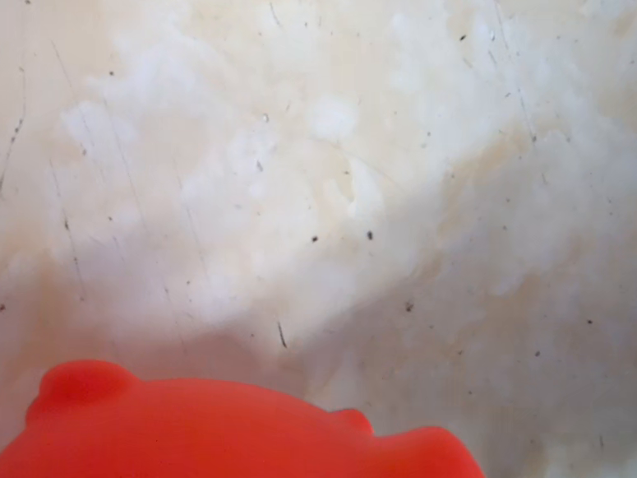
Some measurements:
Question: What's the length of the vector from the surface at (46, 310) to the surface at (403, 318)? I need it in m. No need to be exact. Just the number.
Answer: 0.12

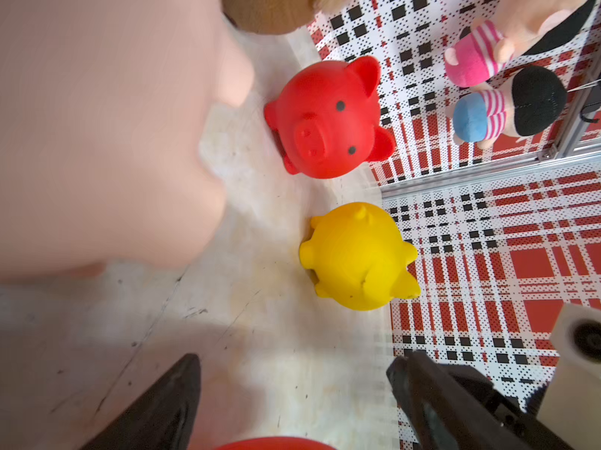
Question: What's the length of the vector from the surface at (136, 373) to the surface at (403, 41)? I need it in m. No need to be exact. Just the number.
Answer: 0.61

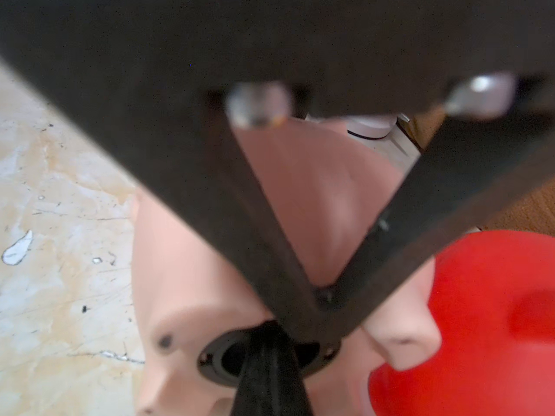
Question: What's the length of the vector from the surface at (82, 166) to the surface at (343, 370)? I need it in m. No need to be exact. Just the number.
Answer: 0.17

